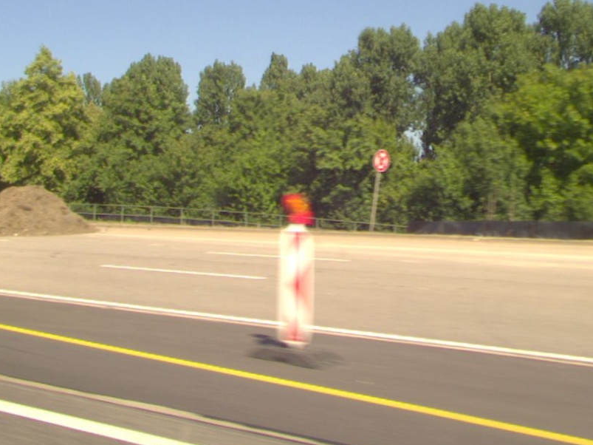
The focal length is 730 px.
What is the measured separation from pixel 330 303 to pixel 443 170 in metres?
23.6

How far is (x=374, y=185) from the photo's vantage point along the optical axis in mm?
36071

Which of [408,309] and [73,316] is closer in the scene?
[73,316]

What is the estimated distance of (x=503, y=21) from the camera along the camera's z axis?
58.7 m

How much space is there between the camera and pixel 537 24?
226 feet

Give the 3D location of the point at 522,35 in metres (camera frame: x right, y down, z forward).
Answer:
(19.75, -15.67, 62.39)

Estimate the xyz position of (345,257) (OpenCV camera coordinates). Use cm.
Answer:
(123, 82, 1796)

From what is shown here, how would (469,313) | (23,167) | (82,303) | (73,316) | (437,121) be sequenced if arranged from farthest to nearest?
(437,121)
(23,167)
(82,303)
(469,313)
(73,316)

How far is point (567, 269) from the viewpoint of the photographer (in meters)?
15.6

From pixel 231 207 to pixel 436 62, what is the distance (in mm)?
32063

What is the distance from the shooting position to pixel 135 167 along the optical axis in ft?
136

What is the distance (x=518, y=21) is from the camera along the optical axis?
202 ft

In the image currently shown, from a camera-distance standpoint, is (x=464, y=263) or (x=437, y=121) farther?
(x=437, y=121)

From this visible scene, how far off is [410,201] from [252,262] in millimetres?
18924

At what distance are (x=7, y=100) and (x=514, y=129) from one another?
36689mm

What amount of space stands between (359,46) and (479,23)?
50.5ft

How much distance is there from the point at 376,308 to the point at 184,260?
7.47 m

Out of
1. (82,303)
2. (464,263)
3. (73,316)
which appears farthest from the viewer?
(464,263)

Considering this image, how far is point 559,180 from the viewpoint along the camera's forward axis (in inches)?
1234

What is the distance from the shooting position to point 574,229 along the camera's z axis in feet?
86.8

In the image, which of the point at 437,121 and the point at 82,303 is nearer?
the point at 82,303

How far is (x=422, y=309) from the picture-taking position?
10.7 meters

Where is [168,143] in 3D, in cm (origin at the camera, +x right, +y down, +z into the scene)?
(-765, -452, 4298)
